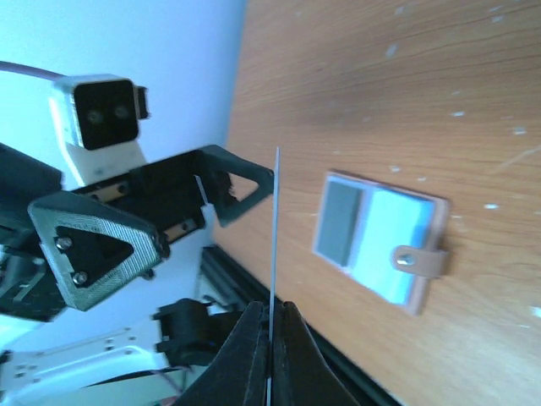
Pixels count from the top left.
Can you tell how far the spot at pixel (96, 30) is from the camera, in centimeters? Depth: 63.0 cm.
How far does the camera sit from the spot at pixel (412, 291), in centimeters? Estimated at 28.7 cm.
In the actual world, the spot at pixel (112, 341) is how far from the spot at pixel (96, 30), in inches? Approximately 22.2 in.
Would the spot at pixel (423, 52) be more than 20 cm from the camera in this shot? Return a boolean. true
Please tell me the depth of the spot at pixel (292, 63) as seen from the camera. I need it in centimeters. The camera is 49.8 cm from the spot at pixel (292, 63).
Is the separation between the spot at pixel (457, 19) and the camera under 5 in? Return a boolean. false
